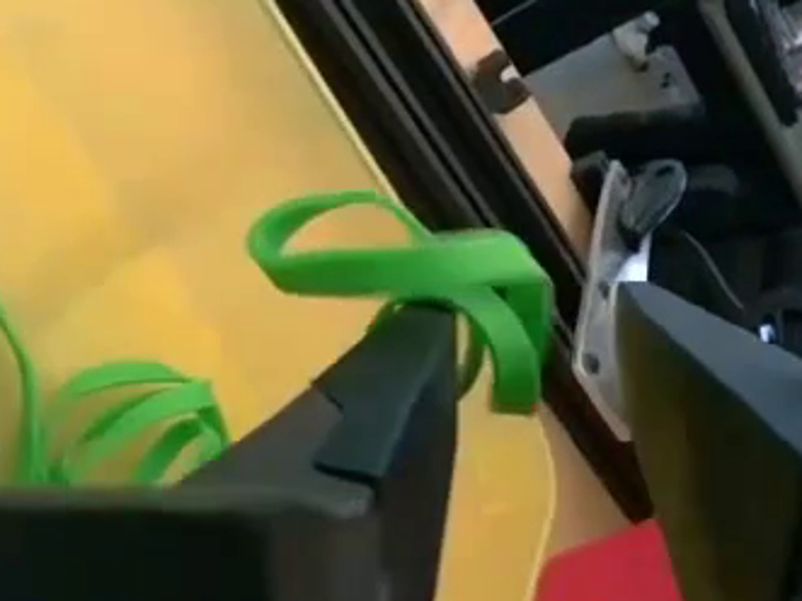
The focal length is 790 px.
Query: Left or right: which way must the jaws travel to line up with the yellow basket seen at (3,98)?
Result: left
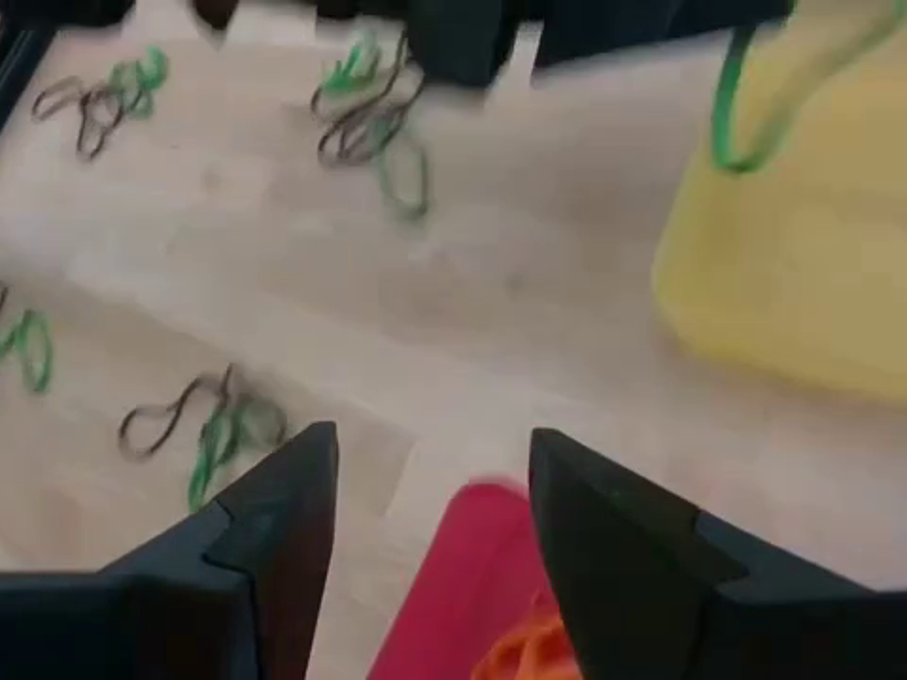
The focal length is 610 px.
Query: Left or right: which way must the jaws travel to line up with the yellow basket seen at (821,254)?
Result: right
